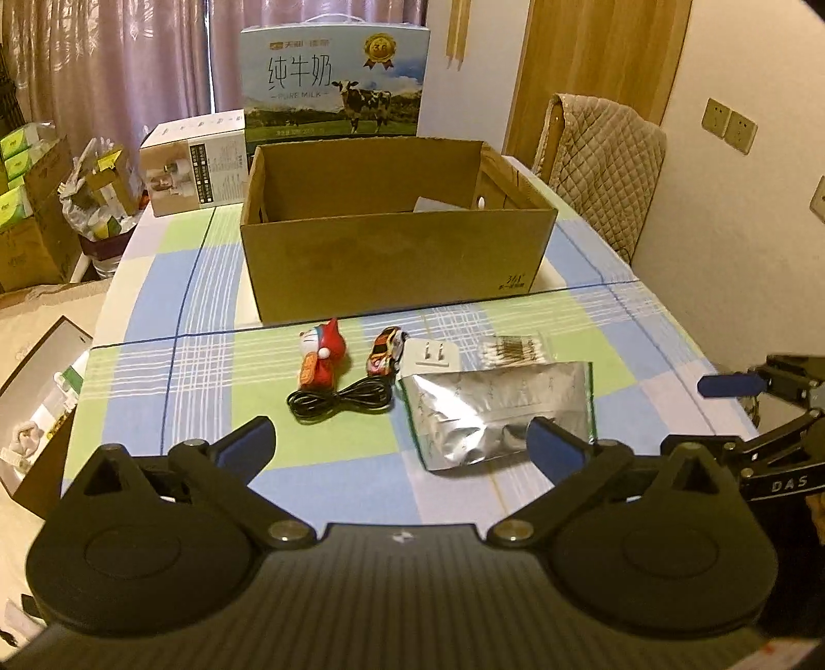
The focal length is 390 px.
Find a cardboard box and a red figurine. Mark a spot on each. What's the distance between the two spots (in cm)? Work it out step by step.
Cardboard box: at (333, 236), depth ≈ 35.1 cm
Red figurine: at (322, 345), depth ≈ 35.1 cm
Difference in the image plane ≈ 10.3 cm
Depth difference = 35.1 - 35.1 = 0.0 cm
Distance = √(difference in the image plane² + depth difference²) = √(10.3² + 0.0²) = 10.3 cm
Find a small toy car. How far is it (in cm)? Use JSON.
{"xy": [382, 364], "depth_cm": 36.3}
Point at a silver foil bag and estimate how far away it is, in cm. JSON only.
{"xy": [465, 417], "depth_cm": 30.3}
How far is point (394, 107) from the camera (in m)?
0.53
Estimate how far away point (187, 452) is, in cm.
8.5
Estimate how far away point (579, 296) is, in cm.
49.9
